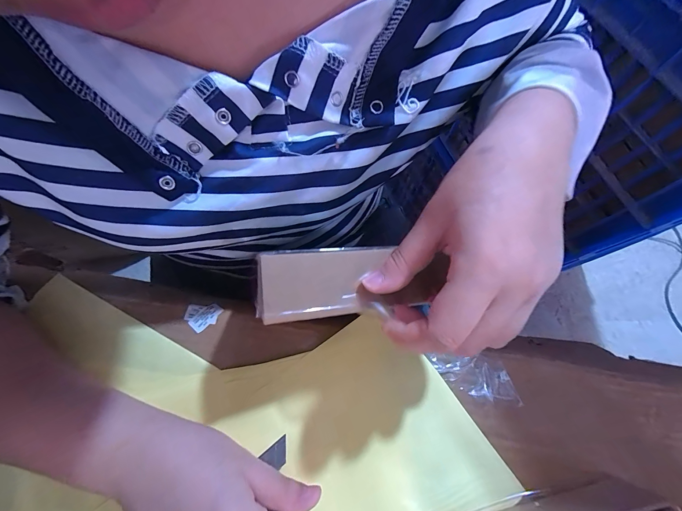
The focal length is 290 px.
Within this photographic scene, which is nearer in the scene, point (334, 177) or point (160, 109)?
point (160, 109)

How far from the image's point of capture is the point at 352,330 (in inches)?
10.29

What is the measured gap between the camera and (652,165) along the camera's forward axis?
1.253 ft

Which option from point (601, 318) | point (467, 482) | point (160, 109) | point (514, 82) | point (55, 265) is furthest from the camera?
point (601, 318)

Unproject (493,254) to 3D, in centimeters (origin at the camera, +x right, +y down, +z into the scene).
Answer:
(7.3, 0.0, 13.7)

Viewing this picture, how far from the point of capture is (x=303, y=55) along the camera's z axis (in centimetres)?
16.8

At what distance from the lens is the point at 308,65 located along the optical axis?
0.562 feet

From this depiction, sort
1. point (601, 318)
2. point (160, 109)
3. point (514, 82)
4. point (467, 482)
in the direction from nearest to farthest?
point (160, 109), point (514, 82), point (467, 482), point (601, 318)

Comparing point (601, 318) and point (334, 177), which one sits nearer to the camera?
point (334, 177)

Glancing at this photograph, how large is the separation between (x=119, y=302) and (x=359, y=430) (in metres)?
0.25

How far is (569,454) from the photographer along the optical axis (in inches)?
9.44

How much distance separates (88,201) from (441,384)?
29.9 cm

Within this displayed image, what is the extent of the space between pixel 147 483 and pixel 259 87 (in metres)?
0.26

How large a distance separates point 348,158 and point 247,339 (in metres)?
0.18

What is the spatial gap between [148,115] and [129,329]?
0.20 m

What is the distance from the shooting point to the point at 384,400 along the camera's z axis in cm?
24.6

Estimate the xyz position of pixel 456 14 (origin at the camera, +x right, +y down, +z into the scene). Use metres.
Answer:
(0.071, -0.147, 0.176)

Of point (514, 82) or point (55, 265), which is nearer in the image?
point (514, 82)

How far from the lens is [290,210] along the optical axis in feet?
0.72

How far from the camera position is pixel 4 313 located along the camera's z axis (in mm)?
241

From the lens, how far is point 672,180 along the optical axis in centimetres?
36.6

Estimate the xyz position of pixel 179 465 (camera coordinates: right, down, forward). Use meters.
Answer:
(-0.105, 0.137, 0.188)

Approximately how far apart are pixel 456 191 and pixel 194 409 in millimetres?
259
